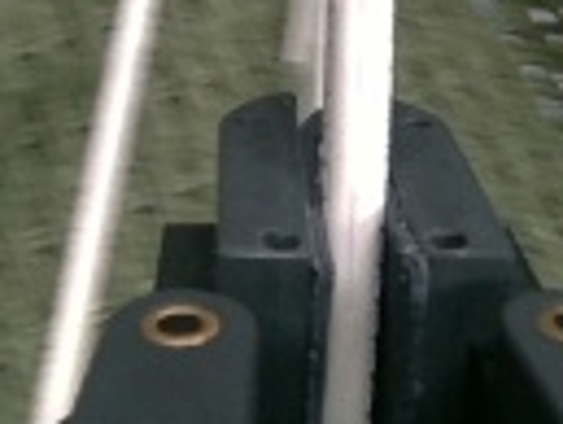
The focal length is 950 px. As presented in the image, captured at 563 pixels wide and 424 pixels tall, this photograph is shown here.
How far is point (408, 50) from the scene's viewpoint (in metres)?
0.271

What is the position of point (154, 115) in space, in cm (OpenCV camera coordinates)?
(-3.3, -2.5, 24.5)

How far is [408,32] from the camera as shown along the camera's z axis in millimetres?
274

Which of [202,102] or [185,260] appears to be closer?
[185,260]

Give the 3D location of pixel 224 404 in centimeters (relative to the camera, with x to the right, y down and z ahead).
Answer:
(-0.4, 1.3, 6.5)

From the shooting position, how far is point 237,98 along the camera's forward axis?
0.252m

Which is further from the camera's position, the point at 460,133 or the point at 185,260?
the point at 460,133

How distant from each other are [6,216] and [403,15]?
12.7cm

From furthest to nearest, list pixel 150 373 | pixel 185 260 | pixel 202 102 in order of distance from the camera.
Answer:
pixel 202 102
pixel 185 260
pixel 150 373

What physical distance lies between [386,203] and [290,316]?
1.6cm

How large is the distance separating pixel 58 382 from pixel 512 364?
15.8cm

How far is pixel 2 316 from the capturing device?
21.8cm

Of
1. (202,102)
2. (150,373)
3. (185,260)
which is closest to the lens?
(150,373)

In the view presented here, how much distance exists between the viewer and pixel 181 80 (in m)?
0.250

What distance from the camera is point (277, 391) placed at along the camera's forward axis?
0.080 m

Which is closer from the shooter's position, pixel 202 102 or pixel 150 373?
pixel 150 373

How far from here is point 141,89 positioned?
247mm

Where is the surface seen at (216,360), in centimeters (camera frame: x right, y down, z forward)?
(-0.5, 1.0, 6.9)

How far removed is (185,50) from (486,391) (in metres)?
0.190

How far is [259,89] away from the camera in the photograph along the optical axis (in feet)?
0.834

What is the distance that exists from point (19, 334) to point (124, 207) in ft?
0.130

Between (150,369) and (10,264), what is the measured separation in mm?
164

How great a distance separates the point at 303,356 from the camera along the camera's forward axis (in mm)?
81
